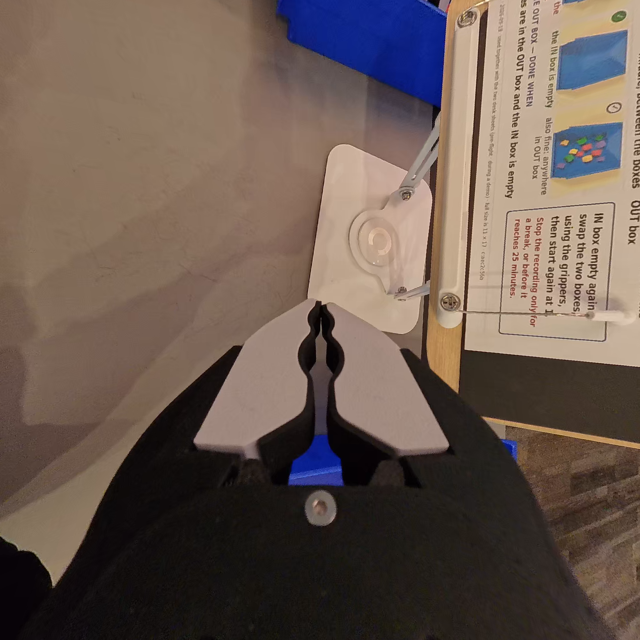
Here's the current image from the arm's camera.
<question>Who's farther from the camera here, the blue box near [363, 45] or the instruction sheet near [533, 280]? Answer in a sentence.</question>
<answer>Given the blue box near [363, 45] and the instruction sheet near [533, 280], the farther one from the lens is the blue box.</answer>
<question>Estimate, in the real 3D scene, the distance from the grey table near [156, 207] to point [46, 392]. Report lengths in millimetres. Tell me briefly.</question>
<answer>Straight-line distance, the grey table near [156, 207] to point [46, 392]: 192 mm.</answer>
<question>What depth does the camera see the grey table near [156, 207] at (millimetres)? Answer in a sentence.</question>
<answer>Measured from the camera, the grey table near [156, 207] is 265 mm away.</answer>
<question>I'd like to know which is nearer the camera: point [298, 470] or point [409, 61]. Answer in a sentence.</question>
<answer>Between point [298, 470] and point [409, 61], the lens is nearest to point [298, 470].</answer>
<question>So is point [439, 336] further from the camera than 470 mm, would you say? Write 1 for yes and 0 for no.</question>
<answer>0</answer>
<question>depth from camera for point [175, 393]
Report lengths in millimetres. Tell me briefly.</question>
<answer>Point [175, 393] is at a depth of 270 mm.</answer>
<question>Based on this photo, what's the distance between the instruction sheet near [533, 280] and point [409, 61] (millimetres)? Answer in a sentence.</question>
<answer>As the crow flies, the instruction sheet near [533, 280] to point [409, 61] is 332 mm.</answer>
